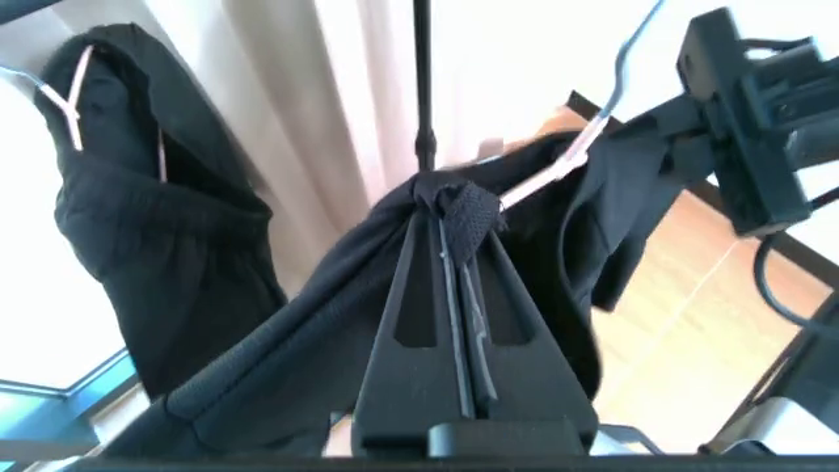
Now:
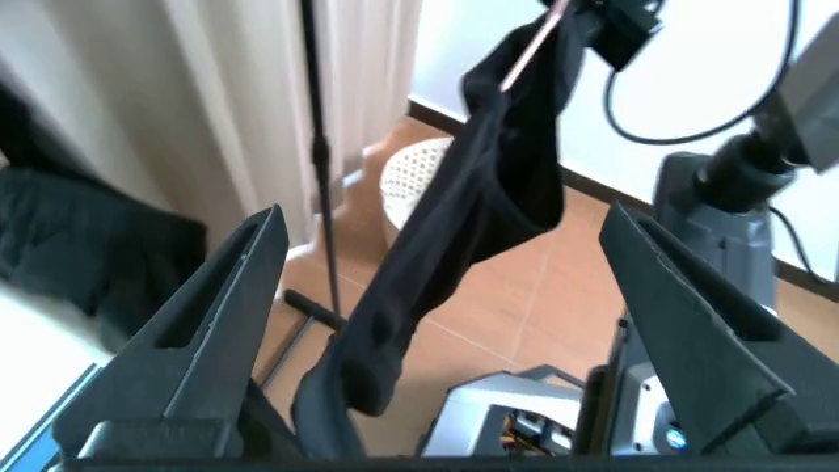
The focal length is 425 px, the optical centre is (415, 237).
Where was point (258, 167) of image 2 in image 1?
[388, 140]
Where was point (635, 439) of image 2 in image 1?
out of view
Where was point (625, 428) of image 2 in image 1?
out of view
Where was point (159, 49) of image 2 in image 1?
[299, 22]
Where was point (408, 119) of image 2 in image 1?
[567, 113]
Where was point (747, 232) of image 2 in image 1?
out of view
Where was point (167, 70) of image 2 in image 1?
[305, 42]
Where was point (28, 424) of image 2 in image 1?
hidden
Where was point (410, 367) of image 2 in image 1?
hidden
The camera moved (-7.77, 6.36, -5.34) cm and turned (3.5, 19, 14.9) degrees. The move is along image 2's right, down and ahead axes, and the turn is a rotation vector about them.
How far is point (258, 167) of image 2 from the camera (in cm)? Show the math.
In image 1: (388, 140)
Lens distortion: small
Corrected for the turn = (388, 140) rotated by (-3.5, -19, -14.9) degrees = (217, 190)
Shift in x = 217 - 258 = -41 px
Pixels from centre = 217 - 415 = -198 px
Depth = (focal length · move right - pixels from centre · move ahead) / shift = (425 · (-7.77) - (-198) · (-5.34)) / (-41) = (-3302.25 - 1057.32) / (-41) = -4359.57 / (-41) = 106.3 cm
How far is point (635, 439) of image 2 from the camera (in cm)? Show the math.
In image 1: out of view, so can't triangulate
Depth by eye ≈ 40.8 cm
